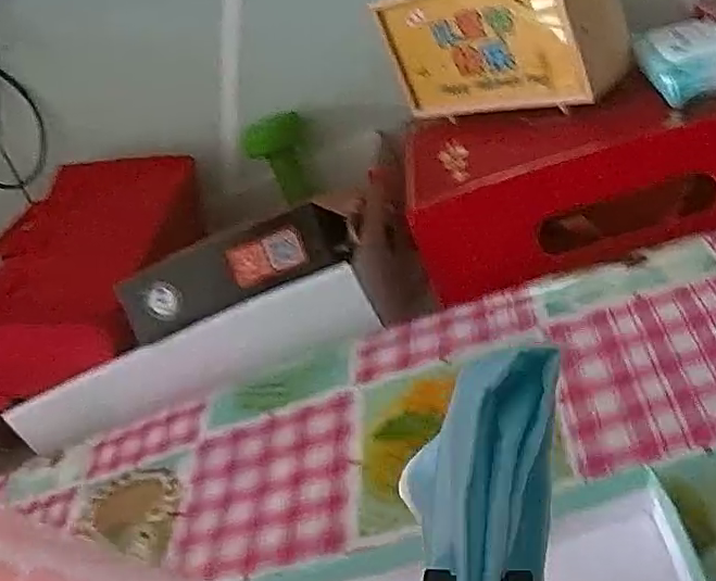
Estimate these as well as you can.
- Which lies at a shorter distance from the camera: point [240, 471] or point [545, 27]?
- point [240, 471]
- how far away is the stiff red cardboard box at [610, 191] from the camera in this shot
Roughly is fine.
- about 49 centimeters
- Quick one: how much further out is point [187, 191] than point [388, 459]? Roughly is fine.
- about 37 centimeters
